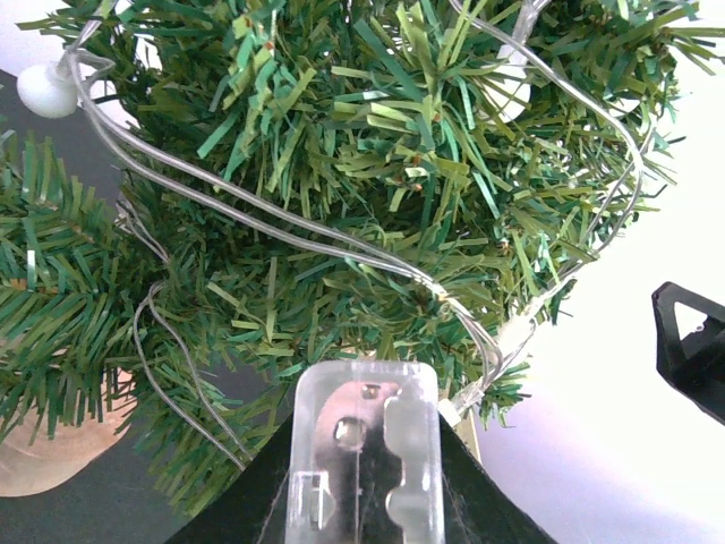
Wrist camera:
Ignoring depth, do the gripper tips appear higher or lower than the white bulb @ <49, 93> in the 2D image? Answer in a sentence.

The gripper tips are lower in the 2D image.

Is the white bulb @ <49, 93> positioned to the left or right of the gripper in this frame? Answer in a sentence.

In this image, the white bulb @ <49, 93> sits on the gripper's left.

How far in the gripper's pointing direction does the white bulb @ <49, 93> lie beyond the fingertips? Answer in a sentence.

The along-axis distance from the fingertips to the white bulb @ <49, 93> works out to 7.1cm.

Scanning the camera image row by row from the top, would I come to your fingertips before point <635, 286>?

No.

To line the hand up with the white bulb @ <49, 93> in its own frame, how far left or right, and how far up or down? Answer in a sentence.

The in-plane displacement from the gripper axis to the white bulb @ <49, 93> amounts to 9.7cm to the left and 6.3cm up.

